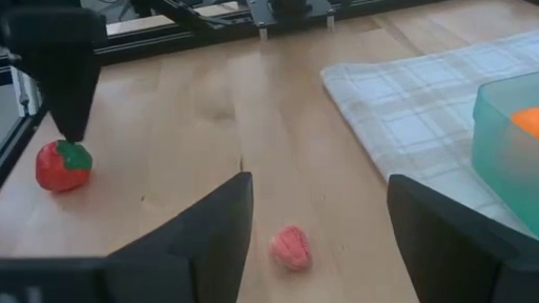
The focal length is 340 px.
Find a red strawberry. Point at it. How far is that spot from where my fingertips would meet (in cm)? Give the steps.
Where the fingertips would meet: at (325, 192), depth: about 10.9 cm
Red strawberry: at (63, 157), depth: about 29.5 cm
Ahead = object depth - fingertip depth = 29.5 - 10.9 = 18.6 cm
Right of the fingertips: about -21.0 cm
Down from the fingertips: about 0.1 cm
Total distance = sqrt(ahead^2 + right^2 + down^2) = sqrt(18.6^2 + (-21.0)^2 + 0.1^2) = 28.1 cm
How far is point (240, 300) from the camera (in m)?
0.222
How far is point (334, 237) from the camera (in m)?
0.248
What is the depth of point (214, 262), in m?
0.067
